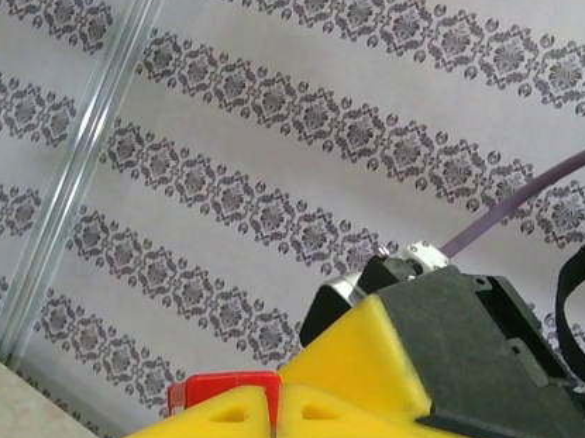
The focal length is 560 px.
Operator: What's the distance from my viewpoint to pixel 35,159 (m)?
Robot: 0.723 metres
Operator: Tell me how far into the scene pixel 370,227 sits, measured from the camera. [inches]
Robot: 25.4 inches
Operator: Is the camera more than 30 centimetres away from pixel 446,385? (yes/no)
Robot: no
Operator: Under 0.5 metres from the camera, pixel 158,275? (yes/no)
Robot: no
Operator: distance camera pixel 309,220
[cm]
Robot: 67.0 centimetres
